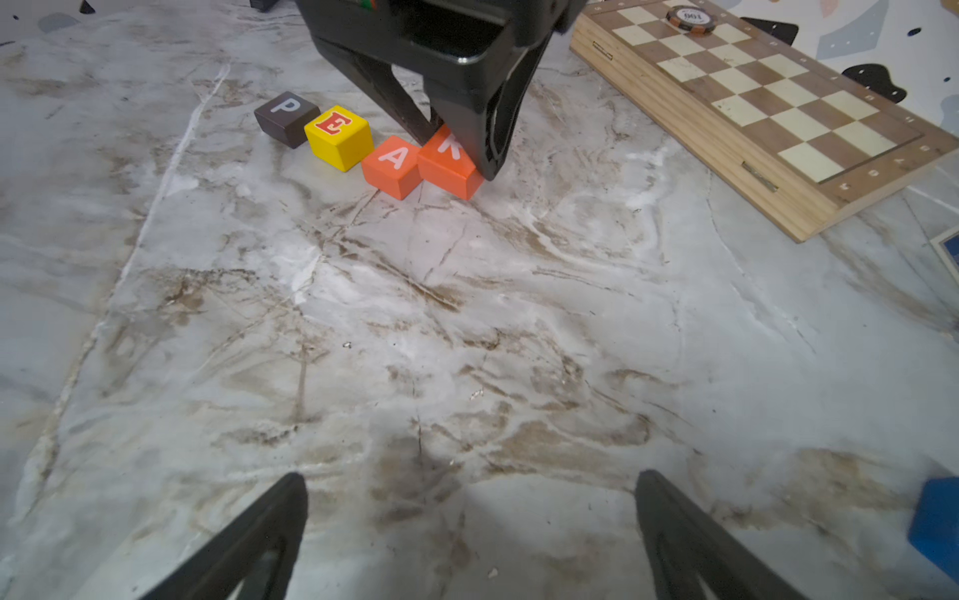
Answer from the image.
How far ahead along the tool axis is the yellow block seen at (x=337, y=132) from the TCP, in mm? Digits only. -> 164
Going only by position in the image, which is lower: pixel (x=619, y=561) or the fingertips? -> Pixel (x=619, y=561).
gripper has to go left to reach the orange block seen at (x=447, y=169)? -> Yes.
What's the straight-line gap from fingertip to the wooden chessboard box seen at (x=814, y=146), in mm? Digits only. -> 264
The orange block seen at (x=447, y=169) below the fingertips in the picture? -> No.
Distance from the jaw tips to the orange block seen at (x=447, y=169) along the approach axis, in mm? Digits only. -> 109
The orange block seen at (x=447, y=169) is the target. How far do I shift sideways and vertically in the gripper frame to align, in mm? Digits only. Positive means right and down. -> (-13, -67)
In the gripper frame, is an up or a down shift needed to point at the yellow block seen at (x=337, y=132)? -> up
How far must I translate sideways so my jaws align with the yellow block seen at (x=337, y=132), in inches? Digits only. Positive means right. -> -3.3
